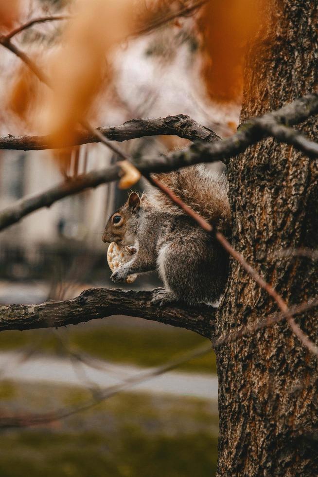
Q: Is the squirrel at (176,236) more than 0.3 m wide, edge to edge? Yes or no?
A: No
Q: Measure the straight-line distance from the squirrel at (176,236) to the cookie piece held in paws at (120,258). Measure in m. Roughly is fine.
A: 0.2
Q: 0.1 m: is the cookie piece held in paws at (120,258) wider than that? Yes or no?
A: No
